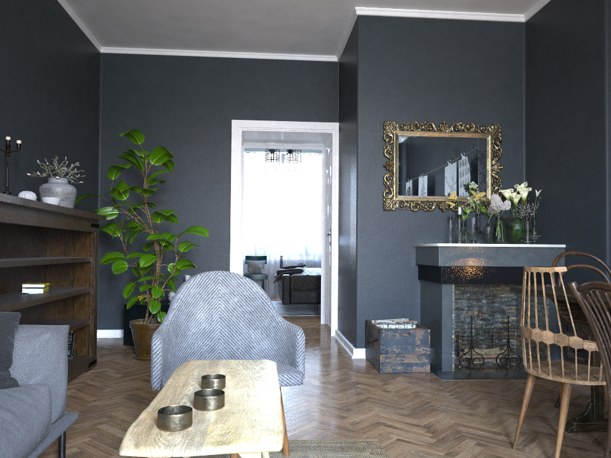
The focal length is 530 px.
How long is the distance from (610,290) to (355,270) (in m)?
2.92

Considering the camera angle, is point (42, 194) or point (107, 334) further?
point (107, 334)

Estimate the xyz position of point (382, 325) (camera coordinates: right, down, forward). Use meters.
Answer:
(0.60, 0.68, 4.12)

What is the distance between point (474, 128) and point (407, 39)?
972 millimetres

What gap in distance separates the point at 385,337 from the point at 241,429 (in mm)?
2963

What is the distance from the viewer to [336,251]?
221 inches

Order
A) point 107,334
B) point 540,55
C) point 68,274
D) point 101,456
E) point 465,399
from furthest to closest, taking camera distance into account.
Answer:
point 107,334, point 540,55, point 68,274, point 465,399, point 101,456

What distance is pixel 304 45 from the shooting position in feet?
17.7

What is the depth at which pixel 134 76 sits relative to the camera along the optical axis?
18.1 feet

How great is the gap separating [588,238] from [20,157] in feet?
13.3

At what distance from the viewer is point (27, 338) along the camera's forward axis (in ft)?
6.70

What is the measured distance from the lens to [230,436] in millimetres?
1046

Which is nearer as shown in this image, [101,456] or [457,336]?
[101,456]

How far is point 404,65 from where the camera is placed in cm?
459

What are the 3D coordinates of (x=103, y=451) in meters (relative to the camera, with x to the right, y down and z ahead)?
(-0.91, 0.96, 2.37)

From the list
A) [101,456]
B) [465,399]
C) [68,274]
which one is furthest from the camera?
[68,274]

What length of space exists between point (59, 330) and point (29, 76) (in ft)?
8.24

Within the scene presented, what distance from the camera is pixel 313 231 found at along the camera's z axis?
33.3 feet

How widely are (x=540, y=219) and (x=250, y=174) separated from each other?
21.5 ft

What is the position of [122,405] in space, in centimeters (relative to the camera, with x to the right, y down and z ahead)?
(-107, 98, 308)

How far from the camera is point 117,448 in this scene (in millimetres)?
2418

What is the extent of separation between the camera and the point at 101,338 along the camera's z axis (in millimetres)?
5363

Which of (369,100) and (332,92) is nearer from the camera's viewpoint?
(369,100)
